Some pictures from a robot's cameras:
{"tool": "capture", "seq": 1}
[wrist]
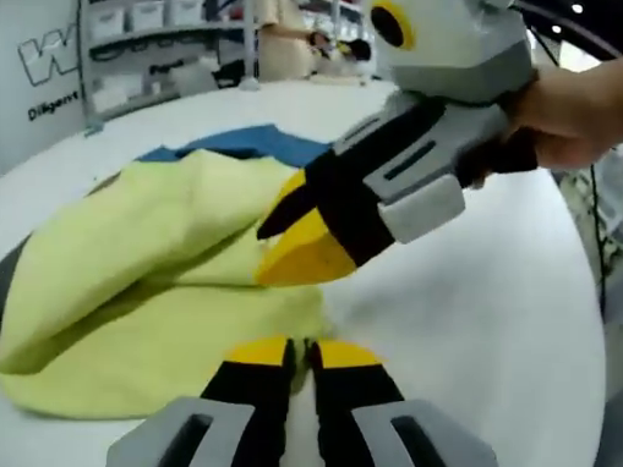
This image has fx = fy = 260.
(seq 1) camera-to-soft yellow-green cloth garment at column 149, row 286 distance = 14.3 centimetres.
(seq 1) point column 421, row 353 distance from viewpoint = 12.4 centimetres.
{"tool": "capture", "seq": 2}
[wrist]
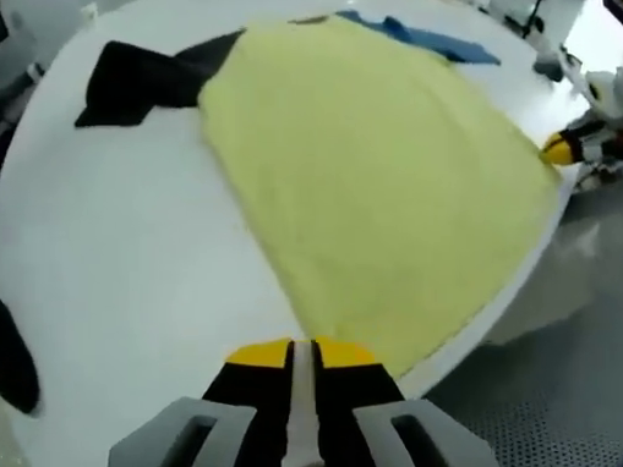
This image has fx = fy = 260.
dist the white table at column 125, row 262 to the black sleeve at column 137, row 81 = 17.8 centimetres.
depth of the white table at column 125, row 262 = 13.9 centimetres.
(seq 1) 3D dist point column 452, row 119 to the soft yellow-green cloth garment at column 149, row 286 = 19.3 centimetres.
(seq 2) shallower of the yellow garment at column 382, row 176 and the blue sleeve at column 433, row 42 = The yellow garment.
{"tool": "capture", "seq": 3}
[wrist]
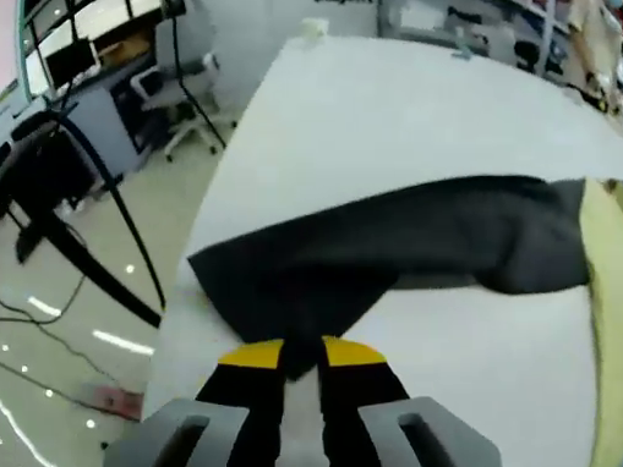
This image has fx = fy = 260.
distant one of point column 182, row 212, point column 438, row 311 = Point column 182, row 212.
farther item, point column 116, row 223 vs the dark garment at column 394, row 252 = Point column 116, row 223.
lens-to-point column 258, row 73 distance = 188.8 centimetres.
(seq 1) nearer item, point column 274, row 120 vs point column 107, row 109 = Point column 274, row 120.
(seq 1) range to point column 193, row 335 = 12.3 centimetres.
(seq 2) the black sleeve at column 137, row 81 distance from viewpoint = 17.8 centimetres.
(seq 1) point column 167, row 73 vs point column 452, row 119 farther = Point column 167, row 73.
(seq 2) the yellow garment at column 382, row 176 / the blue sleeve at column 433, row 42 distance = 39.6 centimetres.
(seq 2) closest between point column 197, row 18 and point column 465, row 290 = Point column 465, row 290.
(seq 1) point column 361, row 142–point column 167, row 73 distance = 284.3 centimetres.
